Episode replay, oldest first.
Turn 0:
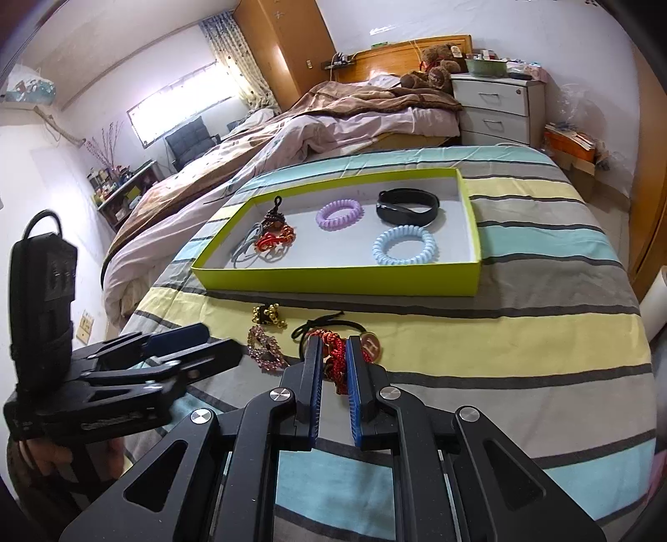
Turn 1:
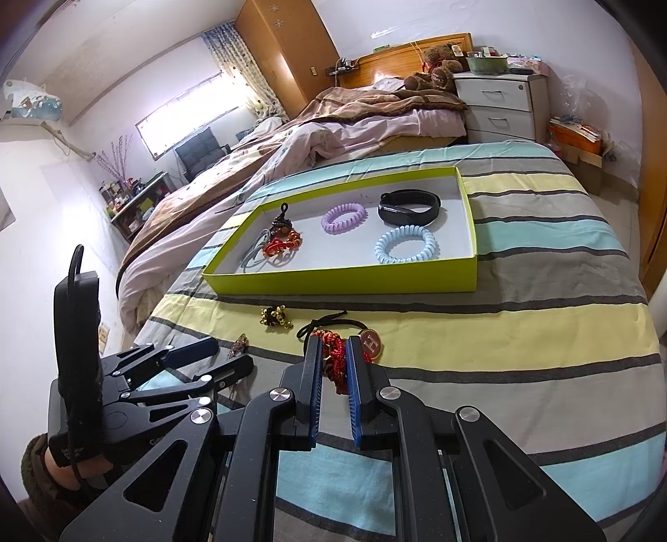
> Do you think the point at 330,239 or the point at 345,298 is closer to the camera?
The point at 345,298
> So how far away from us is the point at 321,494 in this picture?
10.7 centimeters
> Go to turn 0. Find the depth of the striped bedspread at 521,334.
13.2 centimeters
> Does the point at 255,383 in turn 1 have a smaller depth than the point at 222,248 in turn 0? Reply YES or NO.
YES
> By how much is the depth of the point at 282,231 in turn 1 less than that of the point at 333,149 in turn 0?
54.0 centimeters
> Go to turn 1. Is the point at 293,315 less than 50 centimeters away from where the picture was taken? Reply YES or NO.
YES
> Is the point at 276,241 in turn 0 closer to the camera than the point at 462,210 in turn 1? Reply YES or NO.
NO
